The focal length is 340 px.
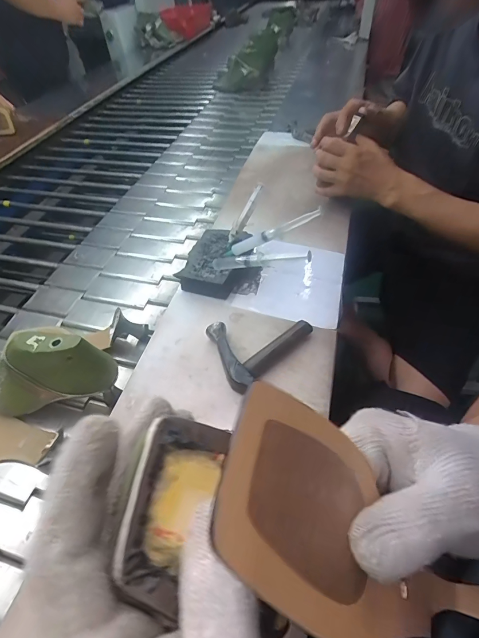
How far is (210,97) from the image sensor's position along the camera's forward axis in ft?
4.413

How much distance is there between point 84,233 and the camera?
78.3cm

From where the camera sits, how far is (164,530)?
136mm

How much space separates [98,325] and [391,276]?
86.4 cm

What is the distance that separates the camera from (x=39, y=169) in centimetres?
104.9

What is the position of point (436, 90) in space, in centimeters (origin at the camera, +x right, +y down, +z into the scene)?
(39.1, -45.5, 68.4)

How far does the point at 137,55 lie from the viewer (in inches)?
77.09

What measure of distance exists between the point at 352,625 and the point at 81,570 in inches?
4.40

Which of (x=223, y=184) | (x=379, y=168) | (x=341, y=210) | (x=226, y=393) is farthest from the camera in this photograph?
(x=223, y=184)

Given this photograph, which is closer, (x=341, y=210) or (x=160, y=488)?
(x=160, y=488)

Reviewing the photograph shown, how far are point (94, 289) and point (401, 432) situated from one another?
589 mm

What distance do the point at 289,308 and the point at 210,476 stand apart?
374 millimetres

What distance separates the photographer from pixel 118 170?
98.3 centimetres

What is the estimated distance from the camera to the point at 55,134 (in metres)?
1.194

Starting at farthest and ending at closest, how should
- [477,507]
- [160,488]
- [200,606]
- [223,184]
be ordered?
1. [223,184]
2. [477,507]
3. [160,488]
4. [200,606]

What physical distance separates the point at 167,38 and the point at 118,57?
0.968ft

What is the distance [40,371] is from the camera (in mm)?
403

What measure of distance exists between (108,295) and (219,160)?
569 millimetres

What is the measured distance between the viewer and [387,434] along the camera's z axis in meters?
0.190

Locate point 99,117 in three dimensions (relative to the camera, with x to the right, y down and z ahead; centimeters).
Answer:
(-53.4, -76.7, 131.1)

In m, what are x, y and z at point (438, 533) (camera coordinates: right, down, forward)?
(0.086, 0.093, 0.148)

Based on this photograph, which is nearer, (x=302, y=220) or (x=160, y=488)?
(x=160, y=488)

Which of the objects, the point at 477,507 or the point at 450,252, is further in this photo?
the point at 450,252
